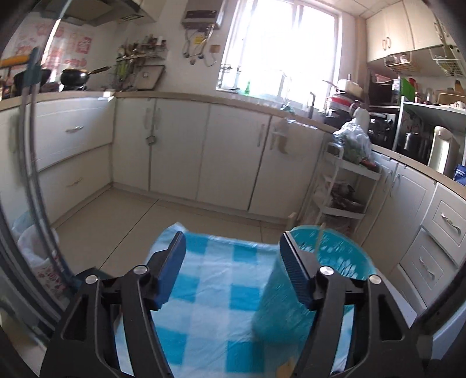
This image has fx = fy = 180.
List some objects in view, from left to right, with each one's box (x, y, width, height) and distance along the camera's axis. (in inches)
1. blue checkered tablecloth: [116, 224, 183, 154]; 7.9 in
2. blue plastic bucket: [252, 225, 124, 120]; 6.3 in
3. white rolling cart: [311, 142, 70, 90]; 35.3 in
4. black pot: [324, 109, 28, 20]; 50.5 in
5. clear plastic bag: [333, 108, 39, 56]; 30.4 in
6. black pot: [368, 129, 17, 18]; 39.9 in

